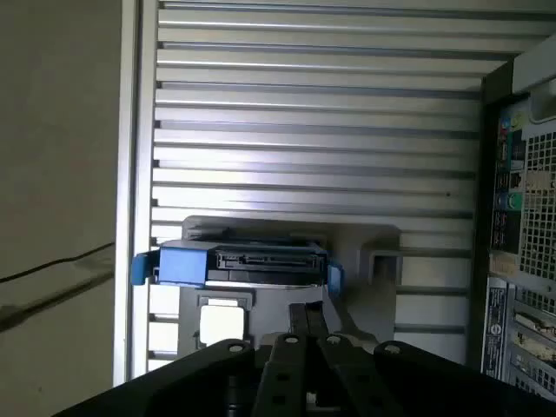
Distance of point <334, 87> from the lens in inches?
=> About 13.4 in from the camera.
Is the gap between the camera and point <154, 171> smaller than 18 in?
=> yep
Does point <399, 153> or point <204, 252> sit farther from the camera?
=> point <399, 153>
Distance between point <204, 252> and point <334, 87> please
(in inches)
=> Roughly 9.0 in in a straight line.
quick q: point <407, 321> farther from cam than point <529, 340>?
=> yep
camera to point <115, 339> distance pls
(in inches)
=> Roughly 13.7 in from the viewpoint.
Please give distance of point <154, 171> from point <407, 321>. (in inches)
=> I'd say 11.6 in.
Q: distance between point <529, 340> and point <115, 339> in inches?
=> Approximately 14.7 in.
